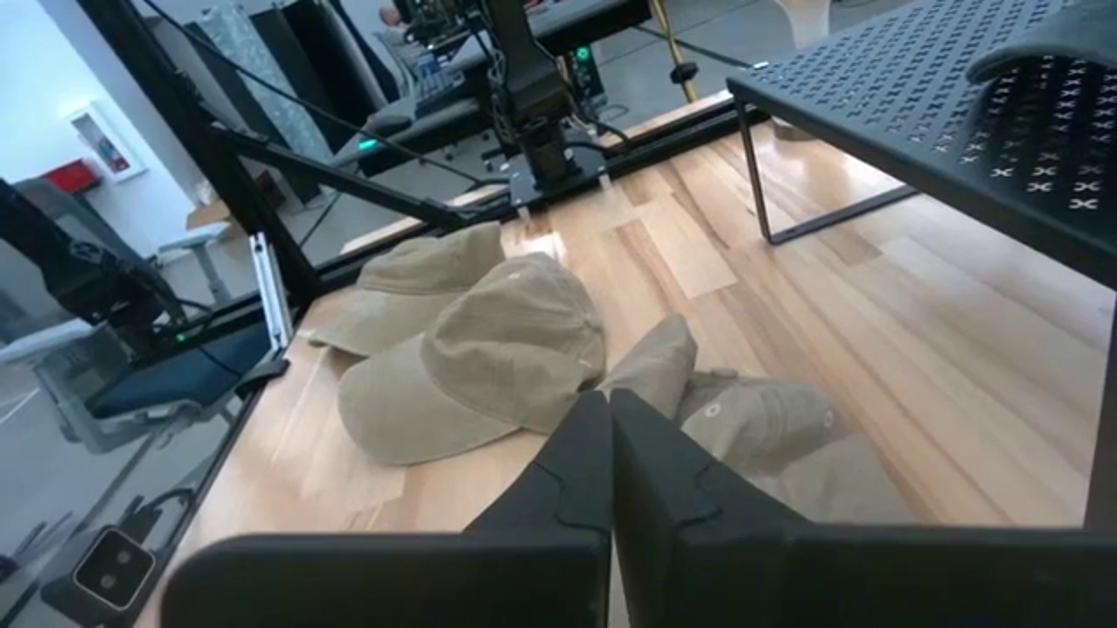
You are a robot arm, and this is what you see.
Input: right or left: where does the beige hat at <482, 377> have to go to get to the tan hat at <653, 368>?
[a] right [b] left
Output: [a]
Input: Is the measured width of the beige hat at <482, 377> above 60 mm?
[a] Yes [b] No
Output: [a]
